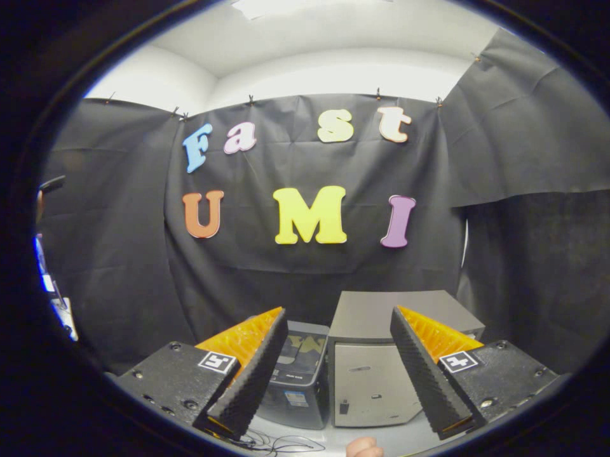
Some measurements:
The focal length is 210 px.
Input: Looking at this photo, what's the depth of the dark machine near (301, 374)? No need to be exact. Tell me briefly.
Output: The dark machine near (301, 374) is at a depth of 45 centimetres.
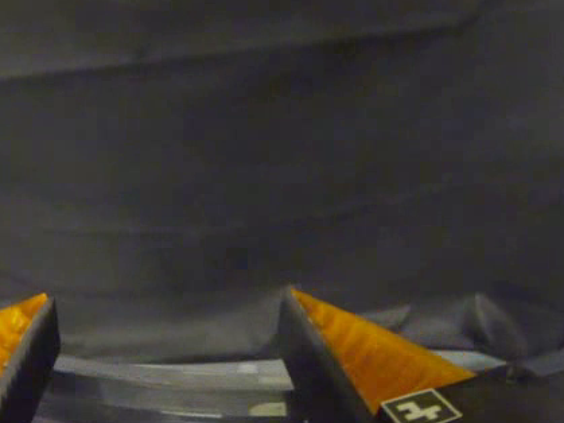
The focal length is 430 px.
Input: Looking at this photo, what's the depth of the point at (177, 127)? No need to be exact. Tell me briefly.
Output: The point at (177, 127) is at a depth of 42 centimetres.
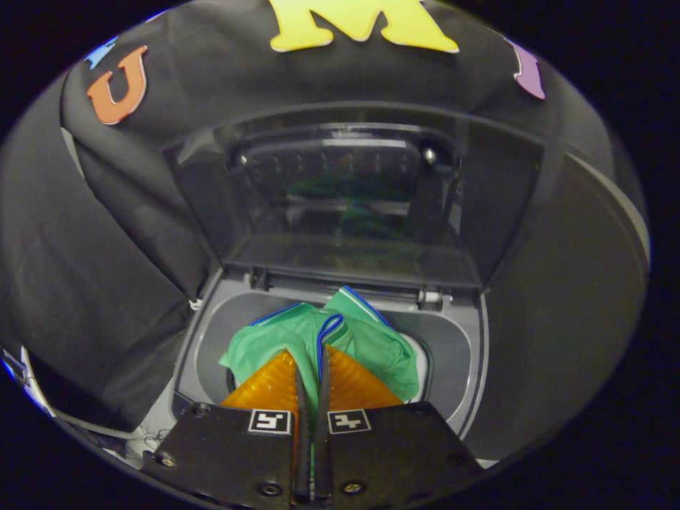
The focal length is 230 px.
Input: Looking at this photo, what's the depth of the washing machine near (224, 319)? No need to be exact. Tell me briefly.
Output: The washing machine near (224, 319) is at a depth of 22 centimetres.
